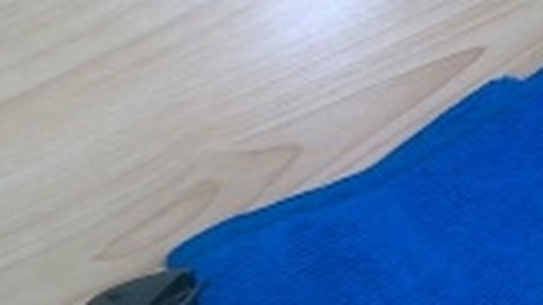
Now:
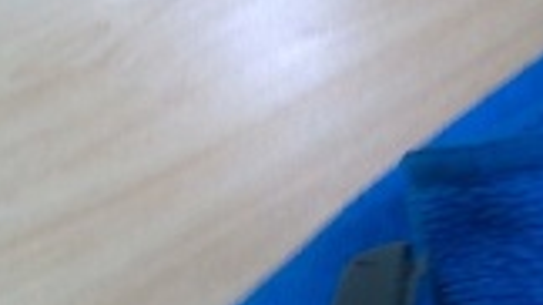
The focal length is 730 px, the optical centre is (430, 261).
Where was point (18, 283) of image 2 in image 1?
out of view
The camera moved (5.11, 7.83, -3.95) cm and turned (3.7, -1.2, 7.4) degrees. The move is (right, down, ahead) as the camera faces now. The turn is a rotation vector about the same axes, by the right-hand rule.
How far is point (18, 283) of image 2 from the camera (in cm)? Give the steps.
Same point in image 1: out of view, so can't triangulate
Estimated depth ≈ 17.8 cm
